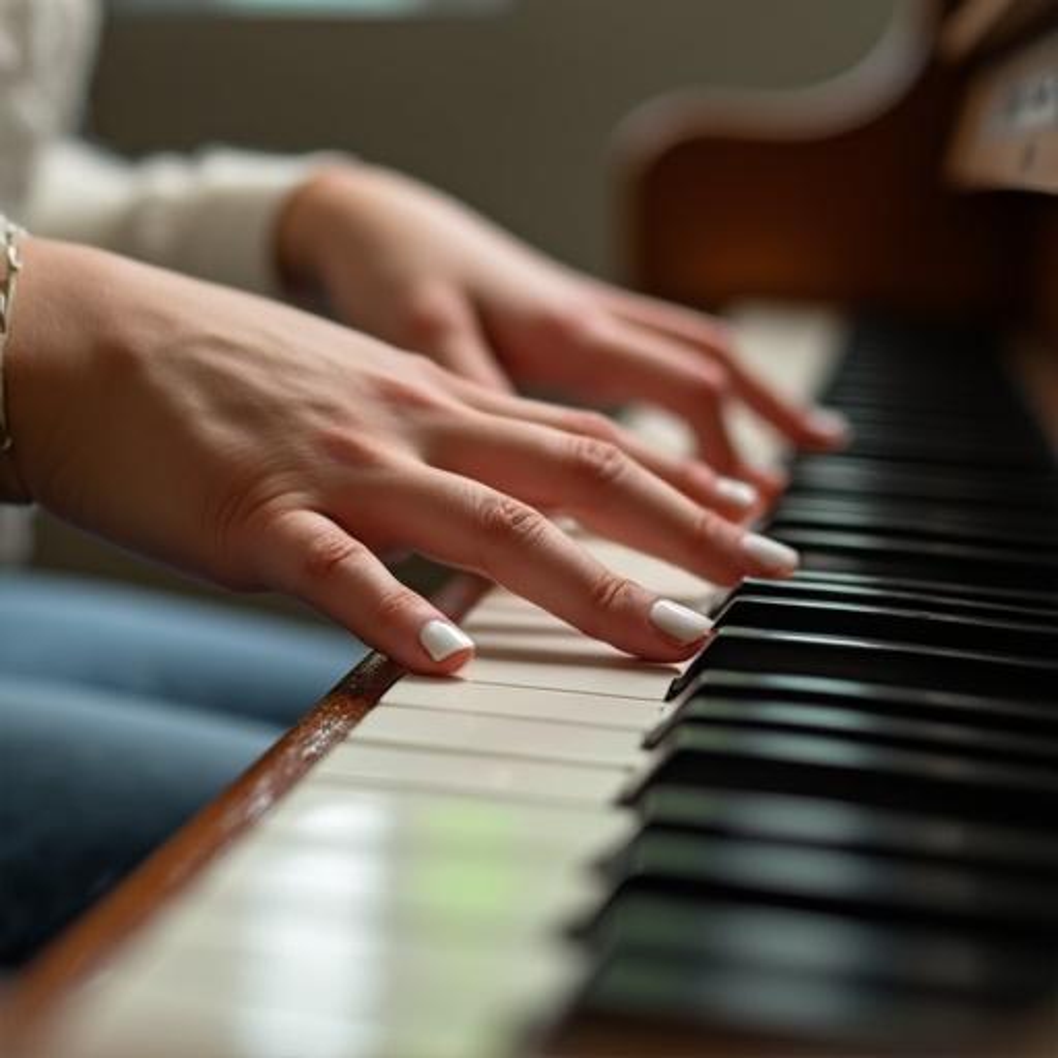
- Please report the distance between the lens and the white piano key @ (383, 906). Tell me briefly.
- About 0.30 metres from the camera.
